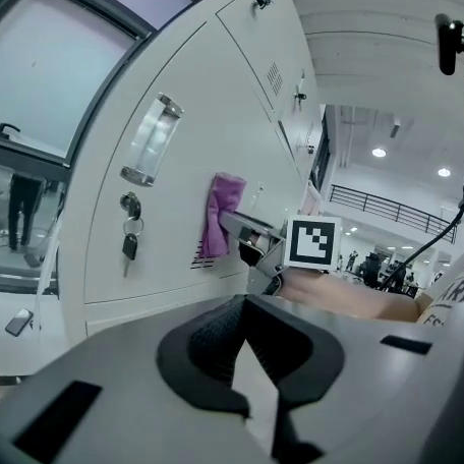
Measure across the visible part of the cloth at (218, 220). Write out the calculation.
Real span: about 14.4 cm
Endpoints: (210, 257), (230, 175)
Apparent span = sqrt((230 - 210)^2 + (257 - 175)^2) = 84 px
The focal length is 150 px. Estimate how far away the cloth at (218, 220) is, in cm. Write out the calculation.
Distance = focal length * real span / apparent span = 150 * 14.4 / 84 = 25.7 cm
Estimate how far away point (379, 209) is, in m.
5.054
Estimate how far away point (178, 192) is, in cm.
21.0
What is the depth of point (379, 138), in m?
3.885
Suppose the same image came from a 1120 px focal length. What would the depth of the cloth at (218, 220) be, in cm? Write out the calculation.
Distance = focal length * real span / apparent span = 1120 * 14.4 / 84 = 192.0 cm
